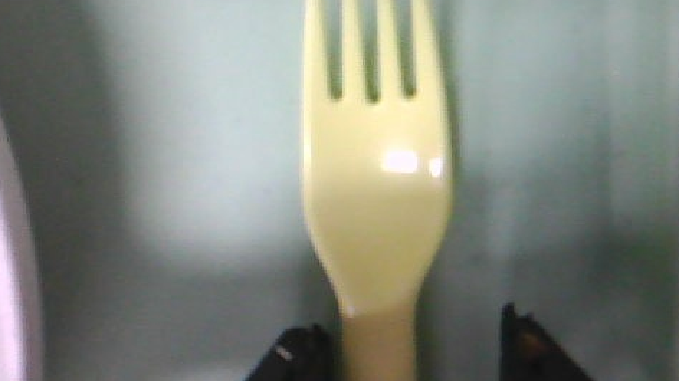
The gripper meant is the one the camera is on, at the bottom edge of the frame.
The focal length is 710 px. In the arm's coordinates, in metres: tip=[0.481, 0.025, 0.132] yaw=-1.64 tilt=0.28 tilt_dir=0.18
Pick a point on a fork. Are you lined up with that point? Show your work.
Fork: pixel (374, 189)
Going straight down, the gripper lands at: (416, 371)
Offset right in the picture: about -0.006 m
Offset up in the picture: about 0.031 m
Picture right, in the arm's axes = (cos(yaw), sin(yaw)) = (cos(-1.64), sin(-1.64)) = (-0.069, -0.998)
Picture up, in the arm's axes = (-sin(yaw), cos(yaw)) = (0.998, -0.069)
Move = offset right * picture right + offset up * picture up = -0.006 * (-0.069, -0.998) + 0.031 * (0.998, -0.069) = (0.031, 0.004) m
New position = tip + move = (0.481, 0.025) + (0.031, 0.004) = (0.512, 0.029) m
Distance to move = sqrt(0.031^2 + 0.004^2) = 0.031 m
Lined up (within 0.02 m)? 0.031 >= 0.02, so no
